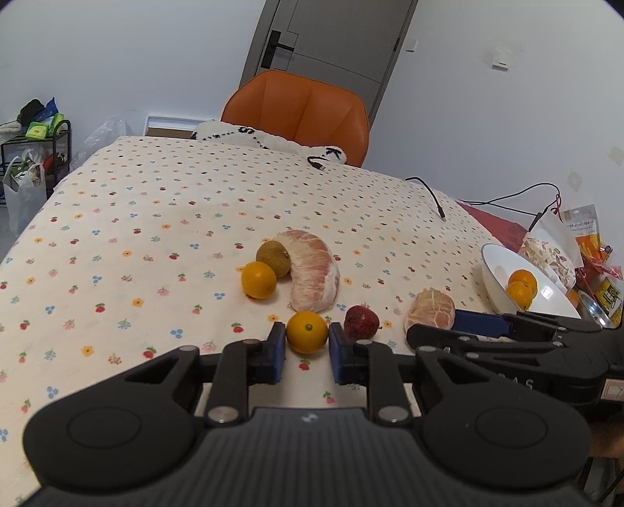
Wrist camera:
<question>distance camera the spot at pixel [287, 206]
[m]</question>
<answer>0.330</answer>
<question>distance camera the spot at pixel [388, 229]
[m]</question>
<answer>0.357</answer>
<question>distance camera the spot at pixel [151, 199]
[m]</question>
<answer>0.258</answer>
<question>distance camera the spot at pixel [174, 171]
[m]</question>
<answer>0.324</answer>
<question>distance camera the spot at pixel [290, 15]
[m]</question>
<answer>1.181</answer>
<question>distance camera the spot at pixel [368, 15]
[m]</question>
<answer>1.268</answer>
